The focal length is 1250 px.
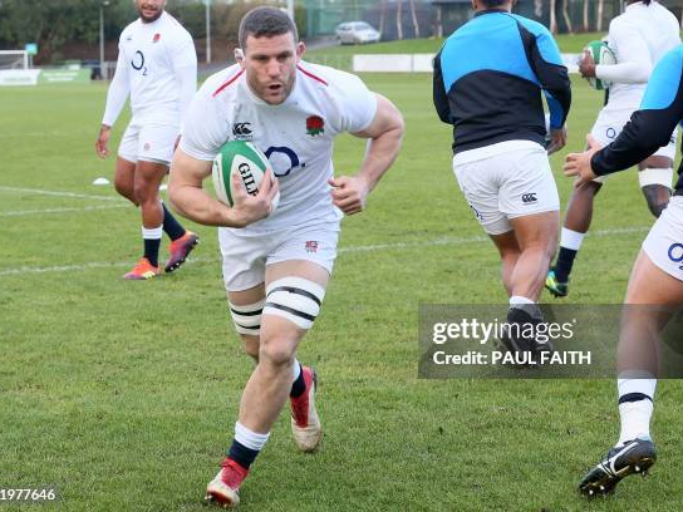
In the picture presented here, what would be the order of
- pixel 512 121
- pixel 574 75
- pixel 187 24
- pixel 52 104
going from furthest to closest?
1. pixel 187 24
2. pixel 574 75
3. pixel 52 104
4. pixel 512 121

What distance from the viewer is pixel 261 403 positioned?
5.18 m

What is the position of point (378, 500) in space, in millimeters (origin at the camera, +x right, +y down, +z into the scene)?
(150, 989, 5070)

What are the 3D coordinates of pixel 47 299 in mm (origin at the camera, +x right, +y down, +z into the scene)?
(-2229, 328, 9498)

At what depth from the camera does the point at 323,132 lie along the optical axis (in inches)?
213

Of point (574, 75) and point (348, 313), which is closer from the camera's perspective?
point (348, 313)

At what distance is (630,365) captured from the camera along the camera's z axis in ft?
17.0

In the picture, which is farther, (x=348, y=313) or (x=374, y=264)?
(x=374, y=264)

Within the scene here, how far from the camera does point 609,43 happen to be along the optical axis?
30.1ft

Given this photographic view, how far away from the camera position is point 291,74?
5.11 metres

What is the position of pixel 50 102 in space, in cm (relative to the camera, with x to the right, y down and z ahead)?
(-958, -507, 4134)

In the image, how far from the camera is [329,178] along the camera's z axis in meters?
5.54

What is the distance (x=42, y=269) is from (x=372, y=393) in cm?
493

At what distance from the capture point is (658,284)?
5.03 metres

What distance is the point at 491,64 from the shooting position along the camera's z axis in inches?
282

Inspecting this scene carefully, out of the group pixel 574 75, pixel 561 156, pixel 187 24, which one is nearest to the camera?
pixel 561 156

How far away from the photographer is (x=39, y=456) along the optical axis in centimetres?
566

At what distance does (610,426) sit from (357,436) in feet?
4.01

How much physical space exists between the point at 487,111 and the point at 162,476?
119 inches

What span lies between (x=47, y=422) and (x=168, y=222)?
4.98 meters

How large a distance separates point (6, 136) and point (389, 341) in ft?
66.0

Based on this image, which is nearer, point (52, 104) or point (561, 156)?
point (561, 156)

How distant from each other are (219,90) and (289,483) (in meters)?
1.69
